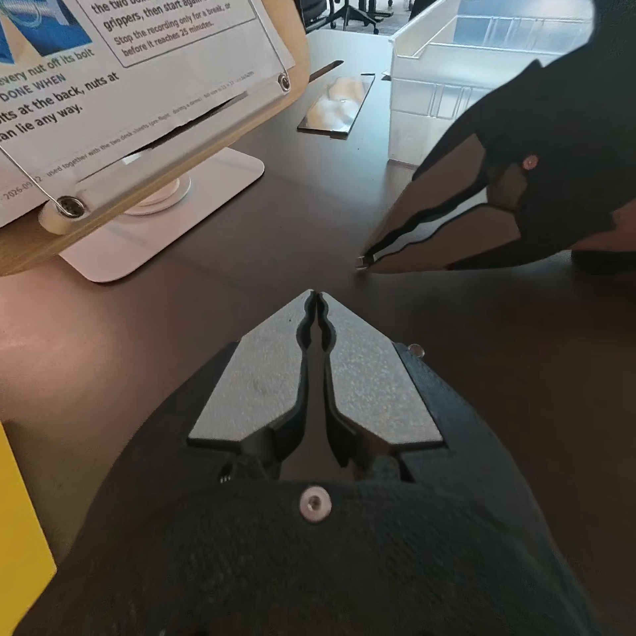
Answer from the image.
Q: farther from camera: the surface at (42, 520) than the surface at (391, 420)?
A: Yes.
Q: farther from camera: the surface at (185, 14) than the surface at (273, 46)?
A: No.
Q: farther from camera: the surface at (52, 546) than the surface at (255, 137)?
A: No.
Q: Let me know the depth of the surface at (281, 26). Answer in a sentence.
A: The camera sees the surface at (281, 26) at a depth of 9.3 inches.
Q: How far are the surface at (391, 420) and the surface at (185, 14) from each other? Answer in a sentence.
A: Measured point to point, the surface at (391, 420) and the surface at (185, 14) are 11.4 inches apart.
